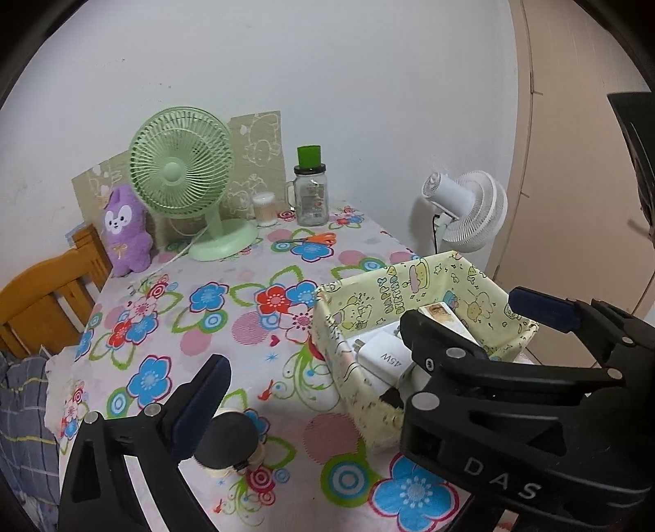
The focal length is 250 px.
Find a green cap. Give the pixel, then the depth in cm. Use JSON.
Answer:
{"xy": [310, 157], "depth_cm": 49.1}

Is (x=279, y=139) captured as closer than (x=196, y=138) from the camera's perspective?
No

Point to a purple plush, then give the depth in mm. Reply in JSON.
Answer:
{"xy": [123, 229], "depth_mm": 424}

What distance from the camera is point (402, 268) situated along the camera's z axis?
278 mm

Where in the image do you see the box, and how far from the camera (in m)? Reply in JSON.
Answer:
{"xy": [409, 282], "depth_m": 0.292}

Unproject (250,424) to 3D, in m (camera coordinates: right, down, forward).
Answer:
(-0.077, 0.133, 0.208)

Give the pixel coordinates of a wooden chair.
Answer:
(37, 295)

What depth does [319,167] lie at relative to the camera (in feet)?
1.679

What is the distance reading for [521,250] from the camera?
0.961 meters

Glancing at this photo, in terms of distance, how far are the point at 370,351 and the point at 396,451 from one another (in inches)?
4.41

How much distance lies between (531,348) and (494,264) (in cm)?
52.8

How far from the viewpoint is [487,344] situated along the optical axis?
0.262 m

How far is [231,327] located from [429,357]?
1.044 feet

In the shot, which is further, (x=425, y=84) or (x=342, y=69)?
(x=425, y=84)

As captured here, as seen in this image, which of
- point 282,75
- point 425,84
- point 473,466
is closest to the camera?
point 473,466

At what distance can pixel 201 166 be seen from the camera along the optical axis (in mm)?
344

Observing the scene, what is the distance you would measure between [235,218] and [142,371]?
44.0 cm

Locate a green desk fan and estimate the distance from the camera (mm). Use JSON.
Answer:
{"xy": [180, 172], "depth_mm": 333}

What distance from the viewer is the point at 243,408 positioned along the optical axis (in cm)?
24.8

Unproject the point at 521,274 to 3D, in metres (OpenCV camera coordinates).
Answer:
(0.960, -0.059, 0.996)

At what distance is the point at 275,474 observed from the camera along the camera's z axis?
19.0 centimetres

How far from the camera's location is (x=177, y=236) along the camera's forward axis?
0.586 meters

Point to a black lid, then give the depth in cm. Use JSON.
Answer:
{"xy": [227, 442], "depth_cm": 19.0}
